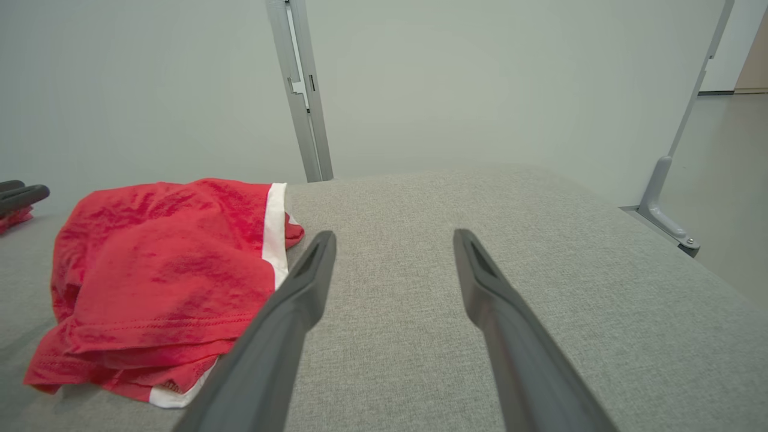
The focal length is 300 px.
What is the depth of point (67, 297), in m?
0.208
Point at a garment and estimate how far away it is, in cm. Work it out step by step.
Location: (162, 263)
Edge pixels: (151, 403), (179, 184)
Apparent span = √((179 - 151)² + (403 - 184)²) = 221 px
True span ≈ 16.3 cm
Depth = focal length · true span / apparent span = 300 · 16.3 / 221 = 22.1 cm
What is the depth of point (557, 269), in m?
0.273
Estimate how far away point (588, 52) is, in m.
0.657
